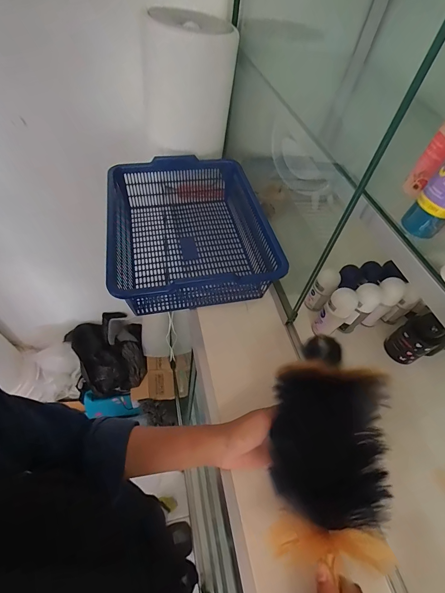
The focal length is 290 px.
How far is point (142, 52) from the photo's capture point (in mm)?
594

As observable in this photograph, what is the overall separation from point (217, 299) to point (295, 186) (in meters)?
0.406

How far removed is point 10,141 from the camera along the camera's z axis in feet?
2.373

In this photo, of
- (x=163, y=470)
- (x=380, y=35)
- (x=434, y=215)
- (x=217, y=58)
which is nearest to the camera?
(x=434, y=215)

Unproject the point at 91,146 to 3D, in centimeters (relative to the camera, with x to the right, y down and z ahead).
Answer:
(-36.0, -41.0, 79.6)

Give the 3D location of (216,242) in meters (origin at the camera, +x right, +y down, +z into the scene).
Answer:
(-0.013, -0.111, 0.601)

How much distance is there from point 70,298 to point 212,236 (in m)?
0.998

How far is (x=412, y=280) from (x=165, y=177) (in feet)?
1.691

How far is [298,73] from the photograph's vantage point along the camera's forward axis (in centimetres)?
66.4

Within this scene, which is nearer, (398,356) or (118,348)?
(398,356)

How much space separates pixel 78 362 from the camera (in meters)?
1.241

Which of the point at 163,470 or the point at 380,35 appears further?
the point at 380,35

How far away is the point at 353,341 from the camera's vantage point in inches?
20.95

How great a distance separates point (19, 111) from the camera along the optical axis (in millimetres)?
597

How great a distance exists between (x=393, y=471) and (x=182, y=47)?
79.5cm

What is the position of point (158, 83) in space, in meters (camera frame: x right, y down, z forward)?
(-0.139, -0.466, 0.635)

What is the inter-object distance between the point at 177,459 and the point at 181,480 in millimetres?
967

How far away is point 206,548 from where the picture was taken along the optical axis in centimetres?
83.3

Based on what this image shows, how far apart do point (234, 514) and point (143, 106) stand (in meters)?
0.811

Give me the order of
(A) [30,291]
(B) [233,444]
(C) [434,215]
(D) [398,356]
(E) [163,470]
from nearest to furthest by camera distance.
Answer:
(C) [434,215] < (B) [233,444] < (E) [163,470] < (D) [398,356] < (A) [30,291]

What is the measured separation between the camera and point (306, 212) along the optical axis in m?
0.723

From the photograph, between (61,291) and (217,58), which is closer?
(217,58)

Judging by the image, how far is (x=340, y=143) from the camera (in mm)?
825
